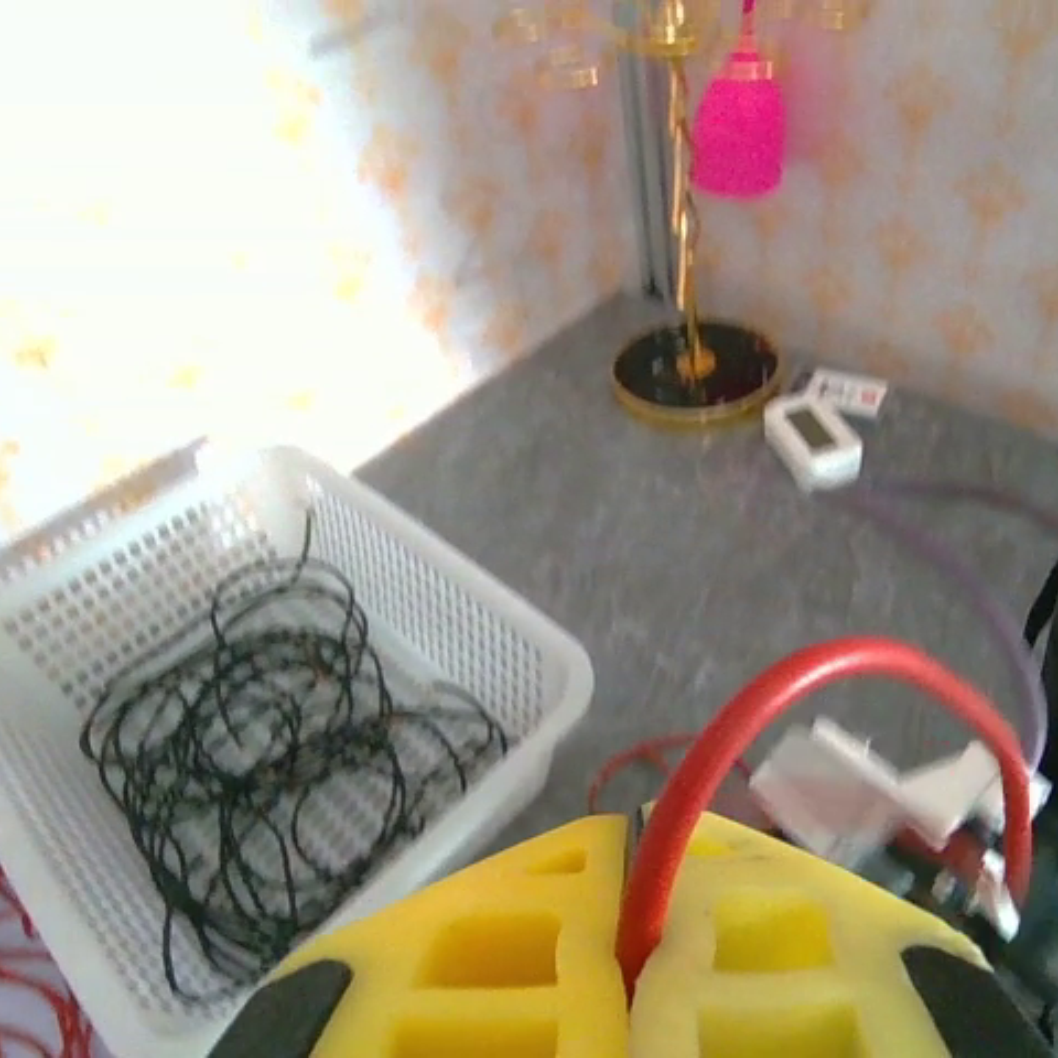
In this wrist-camera shot, is the patterned wallpaper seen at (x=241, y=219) to the right or the left of the white basket seen at (x=45, y=618)?

Right

Which way, right or left, should the small white clock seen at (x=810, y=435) be shifted to be centred horizontally in the image?

Left

is a 0.15 m opening between the fingers too small for the small white clock?

No

On screen, must the patterned wallpaper move down or up to reach the white basket seen at (x=45, y=618)?

Down

Quick one: in the image, is the small white clock down or up from the patterned wallpaper?

Down

